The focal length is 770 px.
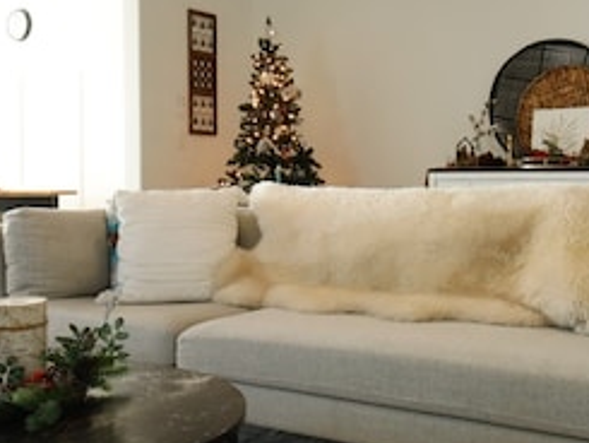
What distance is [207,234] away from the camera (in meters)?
2.84

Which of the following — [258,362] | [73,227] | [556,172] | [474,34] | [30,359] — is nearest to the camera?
[30,359]

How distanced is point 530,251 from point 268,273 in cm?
93

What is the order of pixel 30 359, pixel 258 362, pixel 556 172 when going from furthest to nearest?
pixel 556 172, pixel 258 362, pixel 30 359

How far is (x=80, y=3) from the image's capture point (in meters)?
7.69

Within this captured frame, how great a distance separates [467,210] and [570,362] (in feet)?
2.50

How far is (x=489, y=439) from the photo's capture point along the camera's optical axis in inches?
72.7

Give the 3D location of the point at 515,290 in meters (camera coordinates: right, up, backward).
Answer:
(0.67, -0.20, -2.28)

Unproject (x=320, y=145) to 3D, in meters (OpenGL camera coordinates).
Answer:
(0.21, 0.59, -5.88)

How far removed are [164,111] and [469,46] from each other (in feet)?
7.12

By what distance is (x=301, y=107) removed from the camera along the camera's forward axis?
5.95 metres

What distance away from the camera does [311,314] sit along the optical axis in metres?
2.46

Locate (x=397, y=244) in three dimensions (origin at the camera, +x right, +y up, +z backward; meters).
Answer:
(0.34, -0.07, -2.50)

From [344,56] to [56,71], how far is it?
3552mm

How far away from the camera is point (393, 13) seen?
551cm

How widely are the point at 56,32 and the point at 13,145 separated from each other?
1.35 meters

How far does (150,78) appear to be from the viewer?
207 inches

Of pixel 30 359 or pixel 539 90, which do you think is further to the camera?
pixel 539 90

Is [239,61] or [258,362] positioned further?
[239,61]

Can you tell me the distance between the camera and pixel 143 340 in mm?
2437

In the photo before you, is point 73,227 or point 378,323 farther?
point 73,227

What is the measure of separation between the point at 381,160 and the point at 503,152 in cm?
96

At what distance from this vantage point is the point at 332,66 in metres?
5.80
